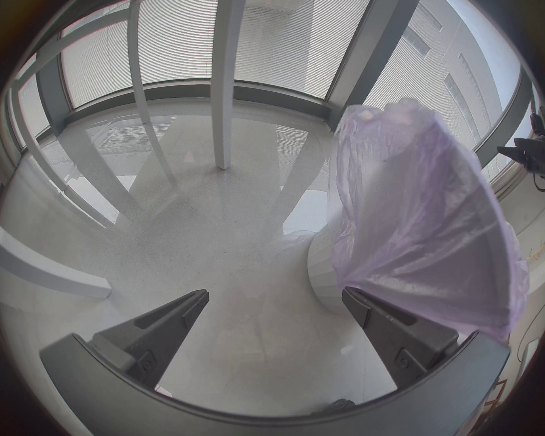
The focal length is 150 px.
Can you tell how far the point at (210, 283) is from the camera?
The depth is 0.198 m.

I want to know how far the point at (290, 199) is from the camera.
The point at (290, 199) sits about 0.299 m away.

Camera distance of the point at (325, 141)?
About 0.473 m from the camera.

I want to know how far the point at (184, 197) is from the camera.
0.246 m.

